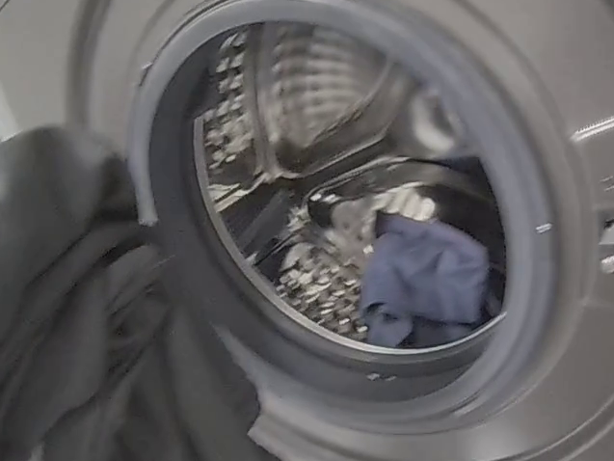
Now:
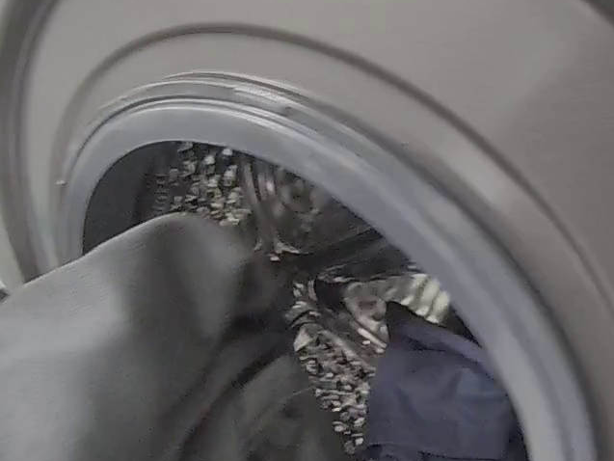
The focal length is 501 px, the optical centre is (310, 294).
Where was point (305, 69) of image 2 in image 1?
out of view
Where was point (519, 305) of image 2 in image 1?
[495, 111]
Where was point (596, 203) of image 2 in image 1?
[538, 41]
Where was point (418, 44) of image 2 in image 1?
out of view
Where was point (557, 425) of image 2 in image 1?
[523, 199]
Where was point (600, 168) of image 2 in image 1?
[540, 20]
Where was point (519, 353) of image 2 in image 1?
[496, 145]
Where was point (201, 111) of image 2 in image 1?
out of view
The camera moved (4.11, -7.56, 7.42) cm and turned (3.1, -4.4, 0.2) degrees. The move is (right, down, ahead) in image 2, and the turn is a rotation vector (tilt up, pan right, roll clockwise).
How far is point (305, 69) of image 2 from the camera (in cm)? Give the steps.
Same point in image 1: out of view, so can't triangulate
Estimated depth ≈ 14.2 cm
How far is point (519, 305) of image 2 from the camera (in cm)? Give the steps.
Same point in image 1: (495, 111)
Lens distortion: too large to triangulate
Estimated depth ≈ 13.6 cm
